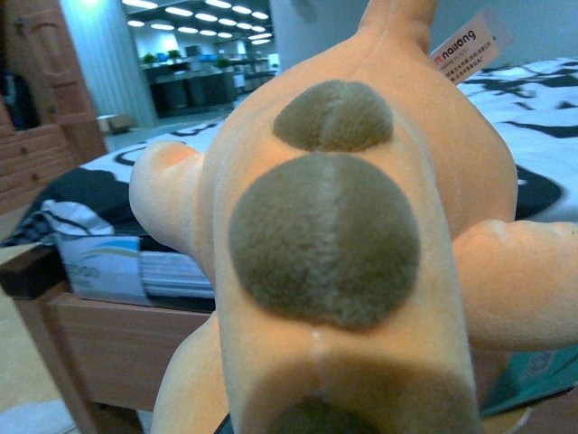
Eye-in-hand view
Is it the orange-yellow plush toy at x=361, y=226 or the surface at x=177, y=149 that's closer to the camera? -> The orange-yellow plush toy at x=361, y=226.
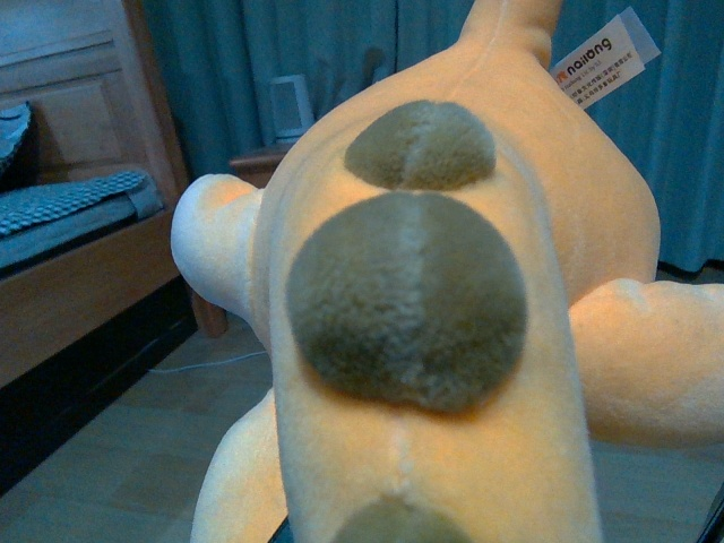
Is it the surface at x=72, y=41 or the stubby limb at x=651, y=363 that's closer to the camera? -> The stubby limb at x=651, y=363.
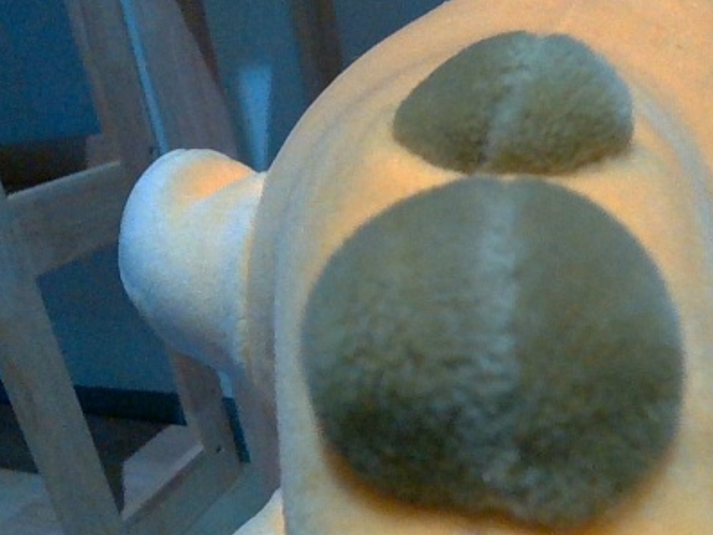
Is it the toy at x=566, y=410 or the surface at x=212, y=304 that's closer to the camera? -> The toy at x=566, y=410.
